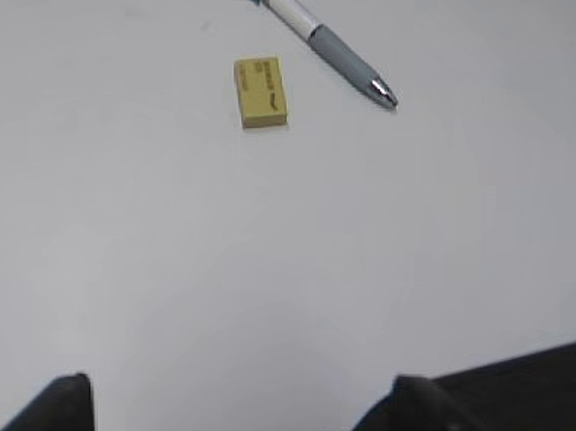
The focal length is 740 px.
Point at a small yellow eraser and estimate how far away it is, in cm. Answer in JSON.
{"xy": [260, 85], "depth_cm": 35.4}
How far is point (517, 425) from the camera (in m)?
1.101
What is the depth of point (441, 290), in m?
0.334
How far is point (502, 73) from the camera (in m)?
0.376
